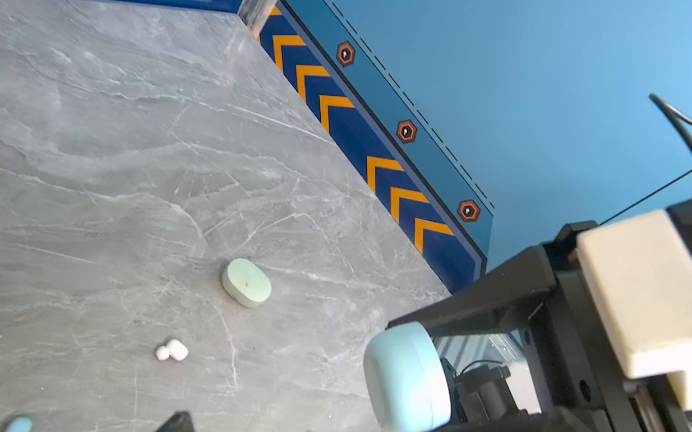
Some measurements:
Compute the depth of the case at (x=405, y=382) in camera coordinates. I need it in millimeters.
Answer: Close to 145 millimeters.
Is the camera closer to the spot at (x=201, y=384) than to the spot at (x=161, y=208)?
Answer: Yes.
Identify whichever of the spot at (x=489, y=217) and the spot at (x=683, y=223) lies farther from the camera.
Answer: I think the spot at (x=489, y=217).
Please give distance of the spot at (x=155, y=161) from the case at (x=405, y=382). I need it in millimeters.
Answer: Roughly 462 millimeters in a straight line.
